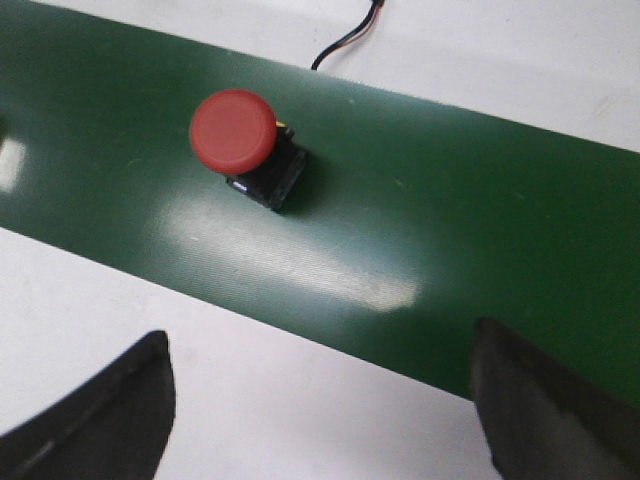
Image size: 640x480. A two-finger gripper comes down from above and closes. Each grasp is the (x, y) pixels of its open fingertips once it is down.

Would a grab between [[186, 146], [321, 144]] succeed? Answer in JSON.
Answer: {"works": true}

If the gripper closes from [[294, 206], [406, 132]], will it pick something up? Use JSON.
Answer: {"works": false, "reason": "slips"}

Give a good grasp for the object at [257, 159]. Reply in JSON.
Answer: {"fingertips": [[202, 195], [300, 110]]}

